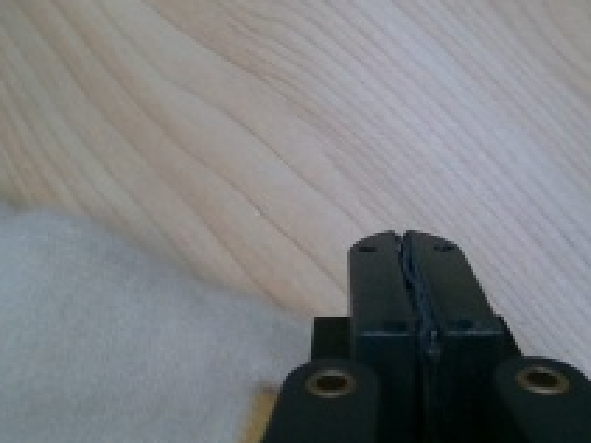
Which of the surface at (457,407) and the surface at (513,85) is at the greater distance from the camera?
The surface at (513,85) is more distant.

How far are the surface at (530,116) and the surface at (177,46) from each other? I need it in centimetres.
Straight line: 11.4 centimeters.

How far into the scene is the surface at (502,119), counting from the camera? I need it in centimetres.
Somewhere near 17.7 centimeters.

